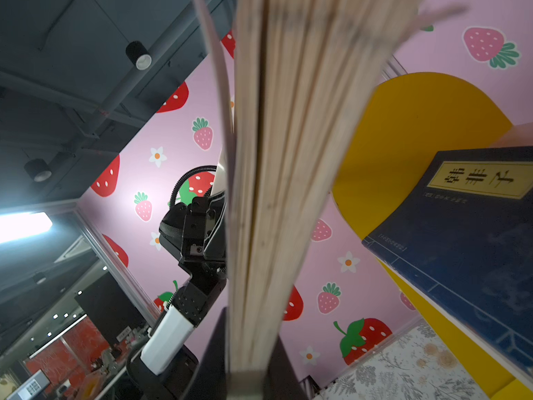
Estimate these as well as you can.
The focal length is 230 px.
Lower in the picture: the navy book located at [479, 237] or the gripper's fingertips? The gripper's fingertips
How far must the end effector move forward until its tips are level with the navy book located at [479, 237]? 6.7 centimetres
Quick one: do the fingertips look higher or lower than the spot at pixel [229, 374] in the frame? Higher
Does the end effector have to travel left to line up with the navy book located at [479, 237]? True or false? False
